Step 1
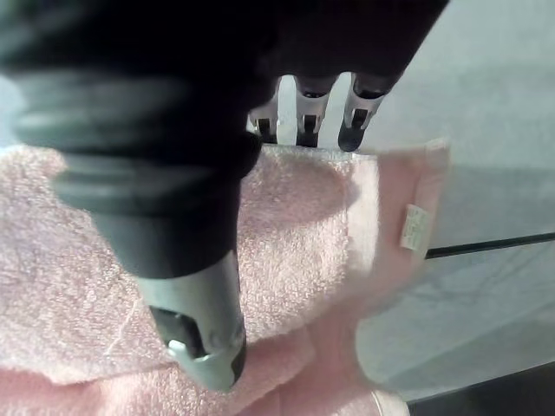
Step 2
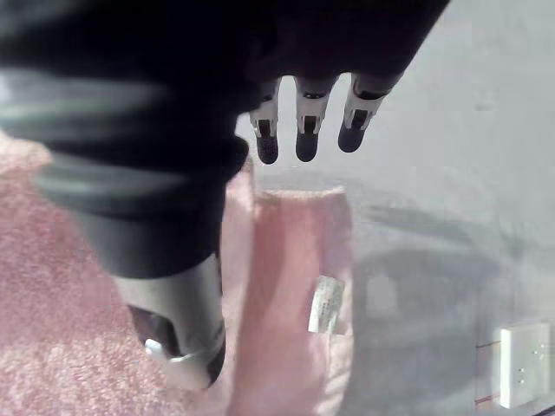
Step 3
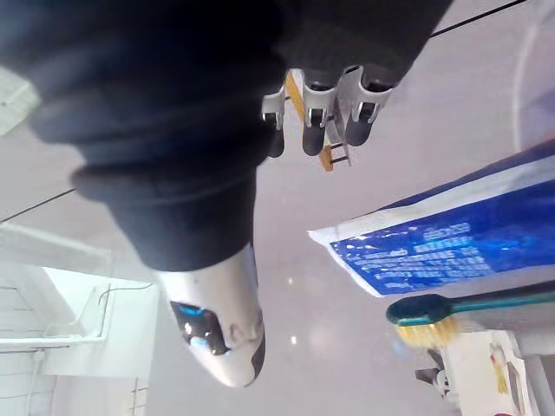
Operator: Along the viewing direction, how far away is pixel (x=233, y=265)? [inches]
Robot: 3.3in.
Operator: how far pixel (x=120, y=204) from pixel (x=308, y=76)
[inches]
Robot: 4.4in.
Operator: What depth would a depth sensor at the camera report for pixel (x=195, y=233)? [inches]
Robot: 2.8in.
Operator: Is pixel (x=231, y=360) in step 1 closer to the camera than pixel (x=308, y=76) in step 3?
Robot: Yes.
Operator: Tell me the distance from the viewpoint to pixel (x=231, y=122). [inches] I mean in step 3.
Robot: 2.3in.
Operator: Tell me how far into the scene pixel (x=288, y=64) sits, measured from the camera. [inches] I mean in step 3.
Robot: 2.8in.
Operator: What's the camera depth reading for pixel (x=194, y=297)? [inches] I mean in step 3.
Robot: 3.2in.
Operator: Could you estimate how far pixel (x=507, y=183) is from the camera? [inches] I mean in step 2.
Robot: 11.0in.
